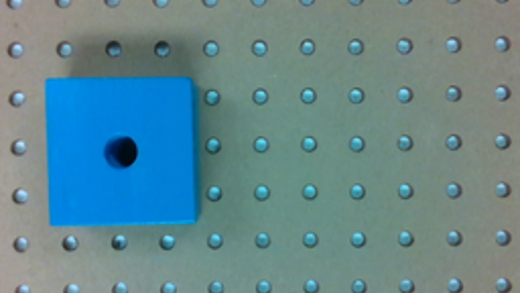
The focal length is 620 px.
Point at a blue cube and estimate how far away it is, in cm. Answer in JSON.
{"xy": [122, 135], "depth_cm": 29.8}
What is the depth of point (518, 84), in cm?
32.9
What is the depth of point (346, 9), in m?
0.327
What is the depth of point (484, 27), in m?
0.328
